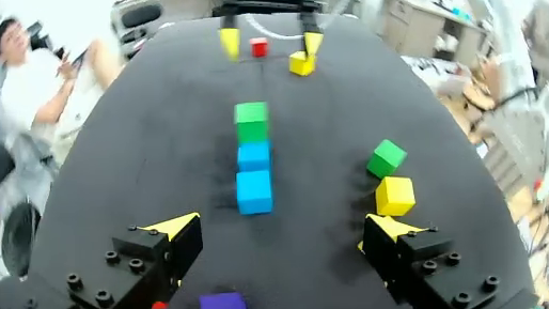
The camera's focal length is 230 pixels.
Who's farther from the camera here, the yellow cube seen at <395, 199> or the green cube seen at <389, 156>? The green cube
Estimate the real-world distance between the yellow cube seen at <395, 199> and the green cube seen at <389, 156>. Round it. 0.05 m
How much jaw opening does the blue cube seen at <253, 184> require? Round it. 0.03 m
